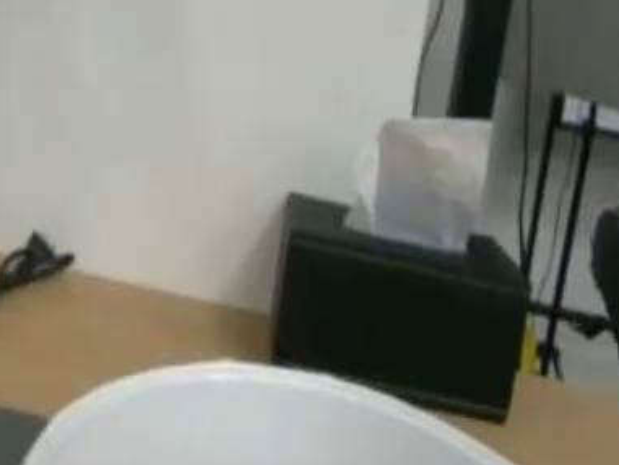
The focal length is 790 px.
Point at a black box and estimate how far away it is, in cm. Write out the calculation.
Position in the image: (419, 324)
Edge pixels: (278, 280), (522, 337)
Span in the image = sqrt((522 - 278)^2 + (337 - 280)^2) = 251 px
True span: about 20.3 cm
Distance from the camera = focal length * true span / span in the image = 790 * 20.3 / 251 = 63.9 cm
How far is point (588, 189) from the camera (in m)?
2.848
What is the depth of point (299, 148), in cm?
75.1
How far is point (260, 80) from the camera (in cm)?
74.3
